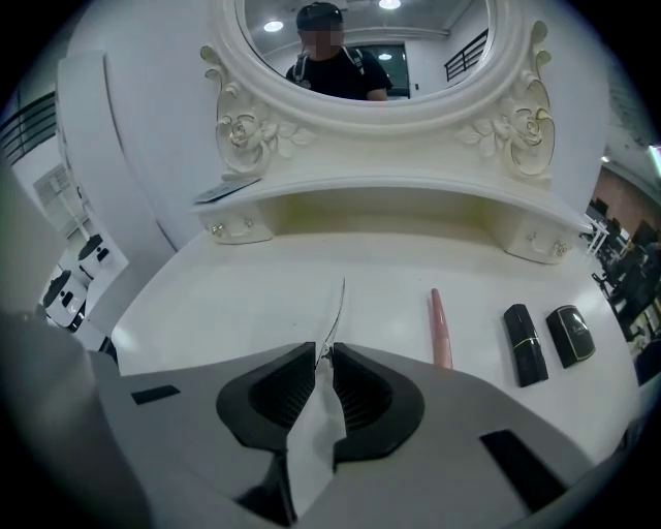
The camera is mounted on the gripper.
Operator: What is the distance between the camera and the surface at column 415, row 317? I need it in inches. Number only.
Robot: 5.0
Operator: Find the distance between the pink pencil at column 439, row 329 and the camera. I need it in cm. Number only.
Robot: 11.1
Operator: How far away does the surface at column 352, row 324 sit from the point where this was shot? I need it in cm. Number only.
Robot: 13.2
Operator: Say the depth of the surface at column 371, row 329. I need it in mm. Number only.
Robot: 126
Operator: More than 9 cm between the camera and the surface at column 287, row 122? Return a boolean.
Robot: true
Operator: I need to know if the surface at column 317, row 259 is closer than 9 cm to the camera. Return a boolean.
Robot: false
